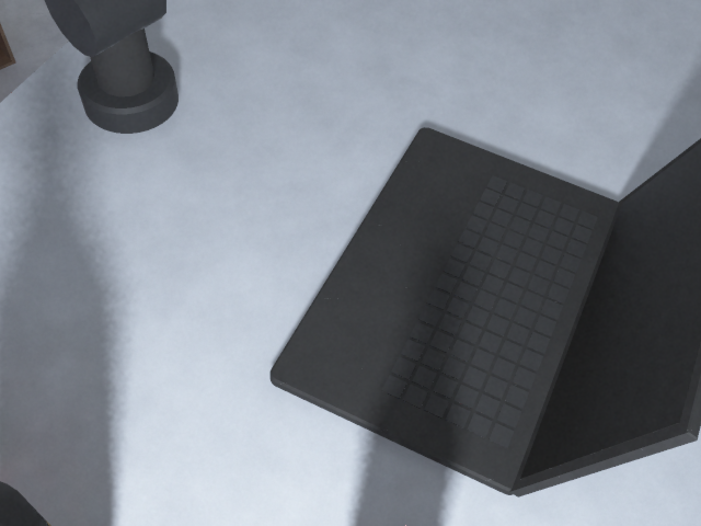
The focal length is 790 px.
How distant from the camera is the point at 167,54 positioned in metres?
0.88

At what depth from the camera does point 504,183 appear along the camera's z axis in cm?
77.7

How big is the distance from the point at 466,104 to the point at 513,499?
433 mm

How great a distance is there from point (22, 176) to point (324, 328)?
0.34 metres

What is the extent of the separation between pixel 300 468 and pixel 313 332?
0.380 feet

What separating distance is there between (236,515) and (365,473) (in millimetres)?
103

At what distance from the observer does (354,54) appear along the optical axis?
2.929ft

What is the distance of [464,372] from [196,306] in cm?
24.1

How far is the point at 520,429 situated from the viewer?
0.63 m

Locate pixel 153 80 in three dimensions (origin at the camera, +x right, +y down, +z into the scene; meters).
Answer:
(-0.197, -0.184, 0.805)

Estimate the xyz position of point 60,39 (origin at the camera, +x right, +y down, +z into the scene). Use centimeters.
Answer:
(-70.0, -53.9, 194.7)

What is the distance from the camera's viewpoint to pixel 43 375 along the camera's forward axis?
65.7 cm

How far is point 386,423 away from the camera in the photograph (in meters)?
0.63

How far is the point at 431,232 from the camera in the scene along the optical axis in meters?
0.74

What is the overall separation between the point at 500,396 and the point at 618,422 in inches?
5.75

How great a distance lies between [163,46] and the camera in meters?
0.89

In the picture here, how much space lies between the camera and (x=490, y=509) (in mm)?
607

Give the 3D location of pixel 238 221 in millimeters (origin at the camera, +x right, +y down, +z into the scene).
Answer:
(-106, -39, 753)
